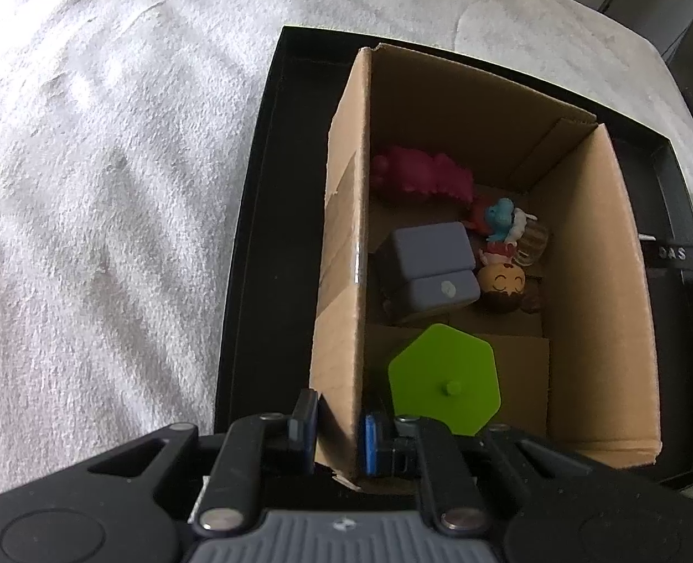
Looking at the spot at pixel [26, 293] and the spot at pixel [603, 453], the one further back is the spot at pixel [26, 293].
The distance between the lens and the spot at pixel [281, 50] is 28 cm.
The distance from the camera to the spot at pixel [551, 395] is 24 cm.
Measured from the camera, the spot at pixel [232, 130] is 28 cm away.
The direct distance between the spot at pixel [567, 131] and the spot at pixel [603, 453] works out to 19 cm.
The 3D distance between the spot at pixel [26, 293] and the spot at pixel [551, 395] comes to 36 cm.
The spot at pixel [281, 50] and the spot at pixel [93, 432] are 30 cm apart.
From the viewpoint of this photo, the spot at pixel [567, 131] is 22 cm away.
